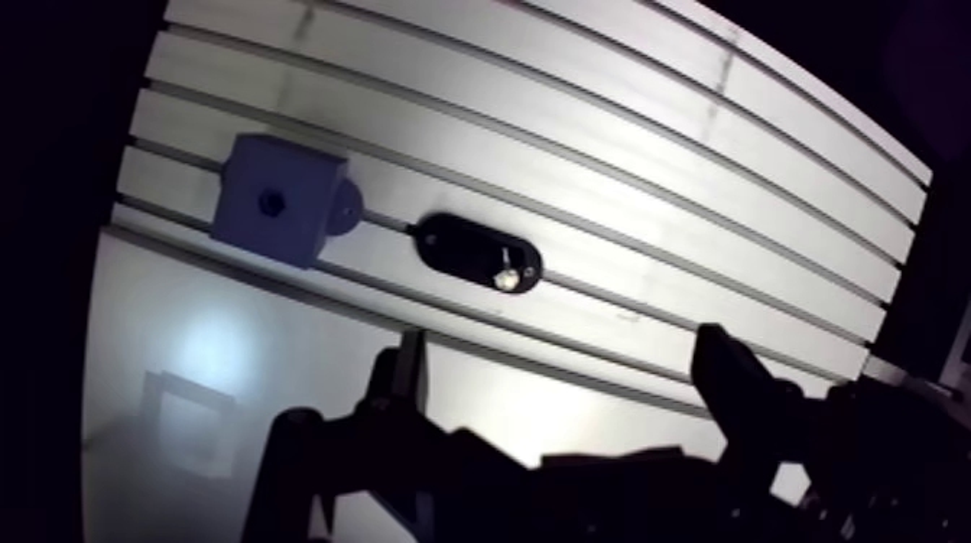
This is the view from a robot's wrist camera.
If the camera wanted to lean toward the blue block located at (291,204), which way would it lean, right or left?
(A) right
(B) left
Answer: (B)
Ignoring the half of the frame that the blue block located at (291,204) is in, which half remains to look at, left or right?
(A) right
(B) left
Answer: (A)
